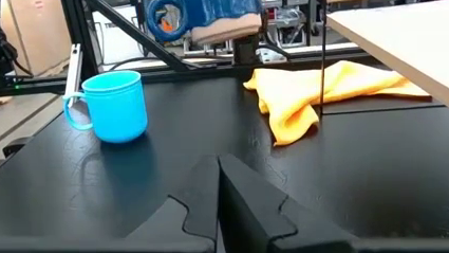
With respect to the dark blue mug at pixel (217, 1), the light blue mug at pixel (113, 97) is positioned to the left in the frame.
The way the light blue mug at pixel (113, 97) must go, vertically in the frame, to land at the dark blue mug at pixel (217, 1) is up.
